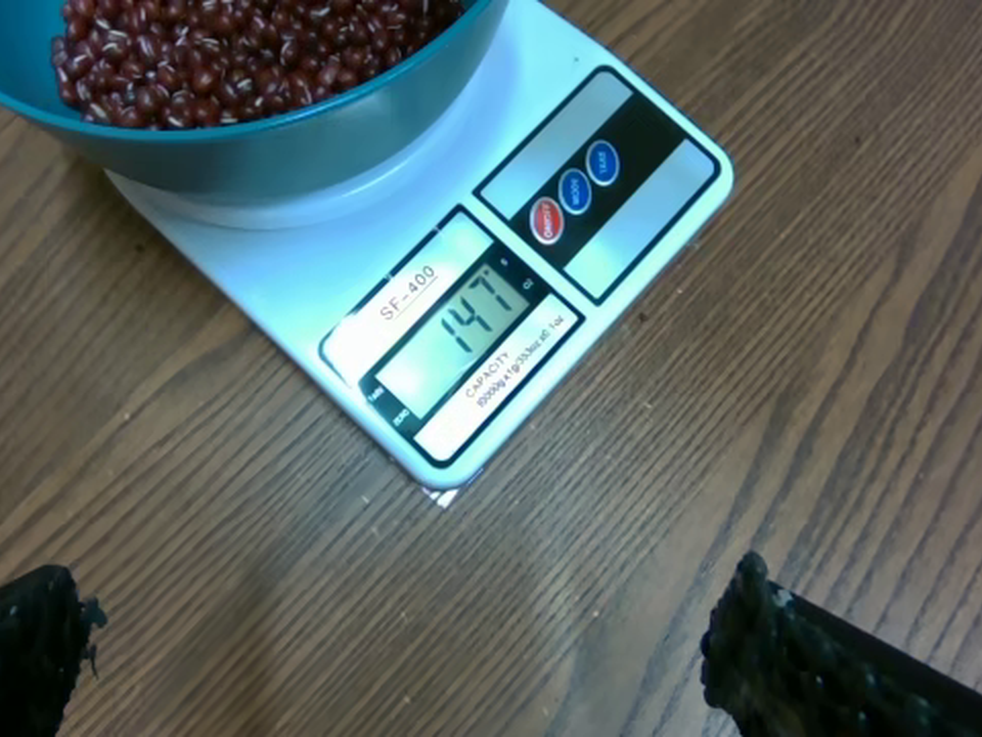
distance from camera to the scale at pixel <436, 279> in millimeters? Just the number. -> 214
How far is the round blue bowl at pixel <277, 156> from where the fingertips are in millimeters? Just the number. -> 107
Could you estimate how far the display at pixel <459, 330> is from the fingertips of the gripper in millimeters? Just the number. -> 127
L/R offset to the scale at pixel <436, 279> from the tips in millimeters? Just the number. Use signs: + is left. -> -9
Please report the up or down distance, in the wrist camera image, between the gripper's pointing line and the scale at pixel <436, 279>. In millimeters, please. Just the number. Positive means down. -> -4
